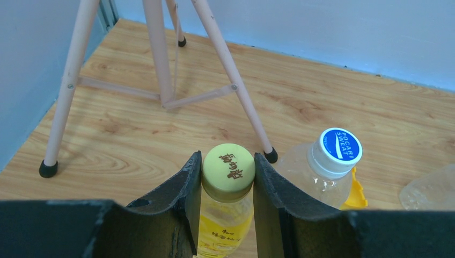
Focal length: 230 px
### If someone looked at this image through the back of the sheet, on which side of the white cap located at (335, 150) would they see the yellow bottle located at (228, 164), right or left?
right

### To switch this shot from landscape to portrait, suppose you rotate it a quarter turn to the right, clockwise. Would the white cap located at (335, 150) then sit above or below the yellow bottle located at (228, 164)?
below

